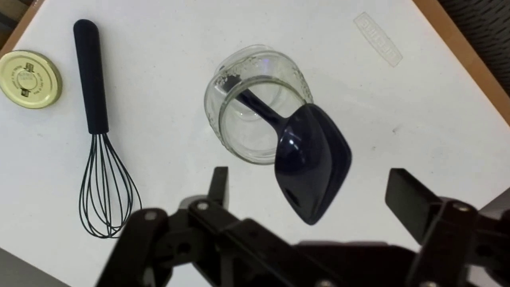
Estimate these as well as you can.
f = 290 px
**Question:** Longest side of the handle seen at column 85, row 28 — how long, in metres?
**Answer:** Maybe 0.12 m.

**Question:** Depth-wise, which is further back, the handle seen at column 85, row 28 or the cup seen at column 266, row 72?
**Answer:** The handle.

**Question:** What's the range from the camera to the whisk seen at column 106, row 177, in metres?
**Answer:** 0.39 m from the camera.

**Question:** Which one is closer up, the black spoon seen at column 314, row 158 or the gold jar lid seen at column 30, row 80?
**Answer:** The black spoon, it seems.

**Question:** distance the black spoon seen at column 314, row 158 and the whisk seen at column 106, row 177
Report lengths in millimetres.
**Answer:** ~332 mm

